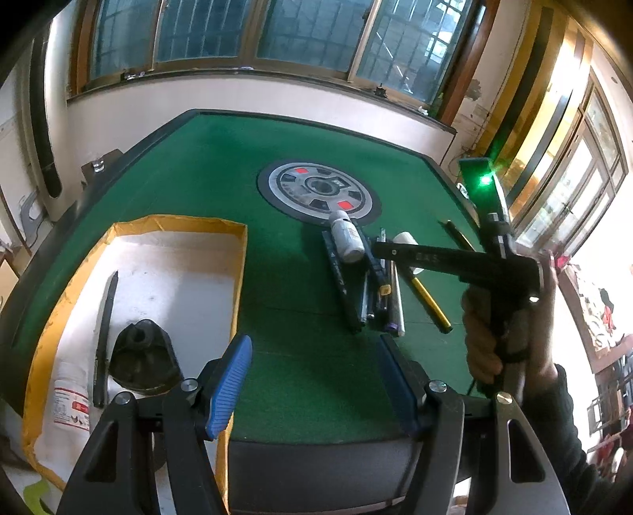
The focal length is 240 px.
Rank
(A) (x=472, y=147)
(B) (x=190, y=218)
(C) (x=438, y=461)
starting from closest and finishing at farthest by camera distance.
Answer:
(C) (x=438, y=461)
(B) (x=190, y=218)
(A) (x=472, y=147)

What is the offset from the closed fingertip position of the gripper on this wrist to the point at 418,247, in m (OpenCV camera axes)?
(0.083, -0.054, 0.047)

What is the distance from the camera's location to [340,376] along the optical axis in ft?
0.70

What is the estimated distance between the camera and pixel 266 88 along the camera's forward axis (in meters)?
1.03

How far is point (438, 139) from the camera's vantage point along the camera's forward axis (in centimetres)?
128.0

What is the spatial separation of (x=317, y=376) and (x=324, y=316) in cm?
6.6

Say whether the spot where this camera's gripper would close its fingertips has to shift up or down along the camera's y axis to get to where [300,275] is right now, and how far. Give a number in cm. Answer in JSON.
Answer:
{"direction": "up", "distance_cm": 3.1}

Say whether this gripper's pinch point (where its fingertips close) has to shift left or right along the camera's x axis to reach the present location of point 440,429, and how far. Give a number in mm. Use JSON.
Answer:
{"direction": "right", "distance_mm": 36}

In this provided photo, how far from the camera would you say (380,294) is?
0.889ft

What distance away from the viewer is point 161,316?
0.662 ft

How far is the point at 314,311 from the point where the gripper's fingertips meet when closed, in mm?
124

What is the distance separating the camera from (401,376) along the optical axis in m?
0.08

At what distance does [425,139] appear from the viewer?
128.7 centimetres

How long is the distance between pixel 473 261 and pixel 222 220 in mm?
238

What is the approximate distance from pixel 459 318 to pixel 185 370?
34.2 centimetres

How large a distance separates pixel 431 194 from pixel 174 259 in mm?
583

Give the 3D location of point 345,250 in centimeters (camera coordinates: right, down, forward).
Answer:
(4.0, -2.7, 29.4)

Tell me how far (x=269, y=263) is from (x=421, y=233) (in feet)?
0.94

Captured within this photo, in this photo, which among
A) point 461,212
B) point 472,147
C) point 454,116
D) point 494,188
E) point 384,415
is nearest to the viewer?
point 494,188

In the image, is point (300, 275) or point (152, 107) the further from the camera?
point (152, 107)

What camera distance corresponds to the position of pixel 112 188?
1.007 ft

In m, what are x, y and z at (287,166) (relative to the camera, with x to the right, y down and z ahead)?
(-0.052, -0.211, 0.450)

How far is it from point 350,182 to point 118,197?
0.44 meters

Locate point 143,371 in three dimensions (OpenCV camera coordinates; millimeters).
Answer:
(-135, 79, 147)

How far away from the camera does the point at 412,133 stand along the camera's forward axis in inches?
49.69

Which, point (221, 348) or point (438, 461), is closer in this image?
point (438, 461)

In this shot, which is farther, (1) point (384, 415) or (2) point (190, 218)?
(2) point (190, 218)
